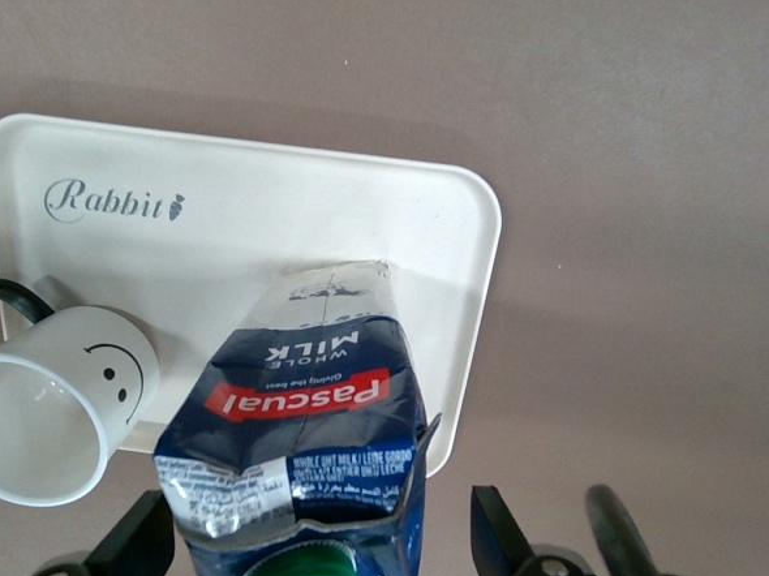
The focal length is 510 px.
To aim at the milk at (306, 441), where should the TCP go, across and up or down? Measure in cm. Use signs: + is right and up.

(-0.1, 3.2)

